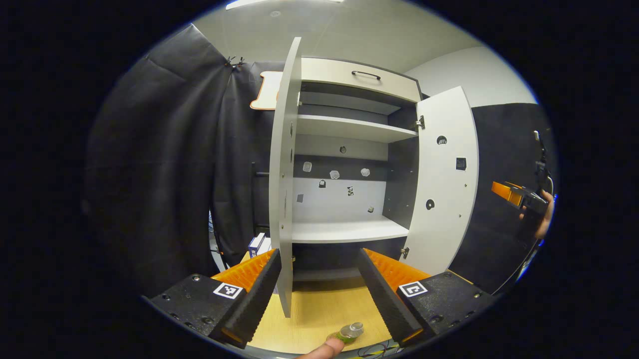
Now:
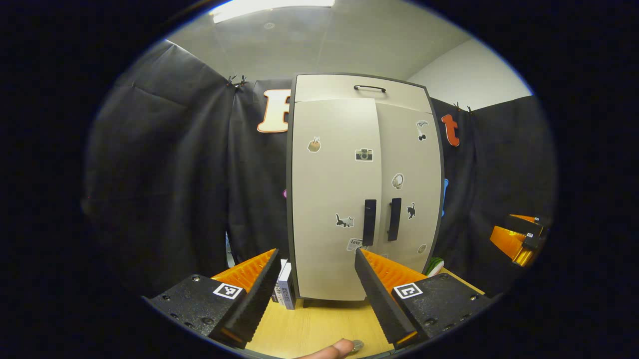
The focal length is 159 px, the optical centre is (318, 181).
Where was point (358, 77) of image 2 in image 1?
[357, 65]
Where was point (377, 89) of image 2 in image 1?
[373, 76]
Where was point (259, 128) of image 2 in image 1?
[252, 106]
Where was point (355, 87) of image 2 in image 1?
[353, 72]
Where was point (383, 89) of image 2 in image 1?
[378, 77]
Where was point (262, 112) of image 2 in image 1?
[256, 91]
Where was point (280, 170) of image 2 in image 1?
[268, 147]
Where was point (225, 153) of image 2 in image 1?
[215, 129]
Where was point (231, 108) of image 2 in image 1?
[226, 86]
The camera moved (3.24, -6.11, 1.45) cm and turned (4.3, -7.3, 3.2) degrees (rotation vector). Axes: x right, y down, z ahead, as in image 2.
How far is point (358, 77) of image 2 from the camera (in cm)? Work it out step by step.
Match in image 1: (357, 65)
Lens distortion: too large to triangulate
Depth ~ 44.2 cm
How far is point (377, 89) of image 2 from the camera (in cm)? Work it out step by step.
Match in image 1: (373, 76)
Lens distortion: too large to triangulate
Depth ~ 44.0 cm
